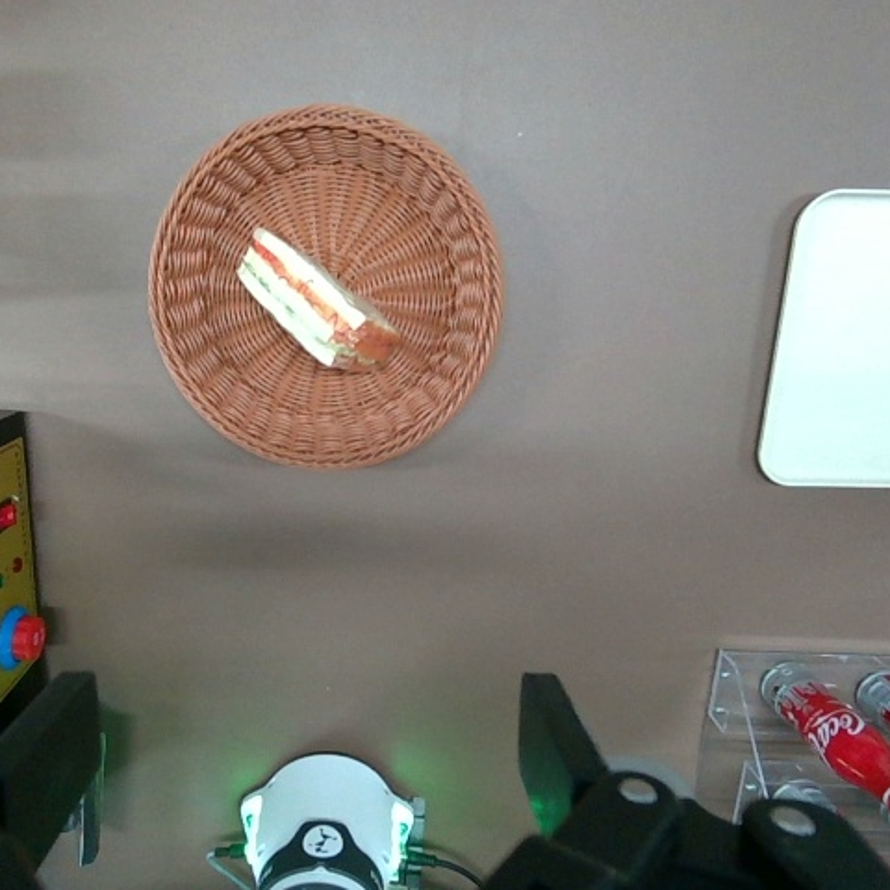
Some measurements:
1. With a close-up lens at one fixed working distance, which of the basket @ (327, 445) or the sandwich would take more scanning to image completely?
The basket
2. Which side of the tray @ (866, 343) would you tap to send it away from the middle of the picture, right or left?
Left
